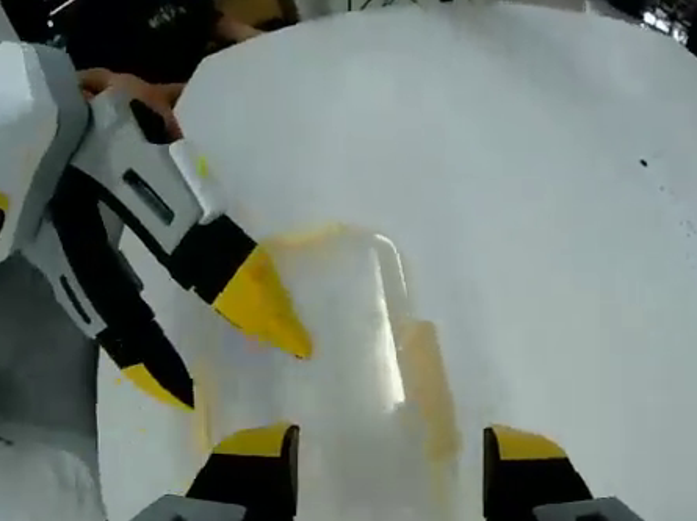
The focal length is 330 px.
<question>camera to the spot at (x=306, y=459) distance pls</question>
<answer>roughly 18.4 cm</answer>
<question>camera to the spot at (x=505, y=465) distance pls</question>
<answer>roughly 7.0 cm</answer>
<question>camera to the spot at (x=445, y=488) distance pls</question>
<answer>roughly 15.8 cm</answer>
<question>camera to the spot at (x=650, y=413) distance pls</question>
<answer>roughly 13.8 cm</answer>
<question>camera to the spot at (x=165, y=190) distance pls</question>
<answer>roughly 10.0 cm</answer>
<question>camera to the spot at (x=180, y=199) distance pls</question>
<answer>roughly 10.2 cm</answer>
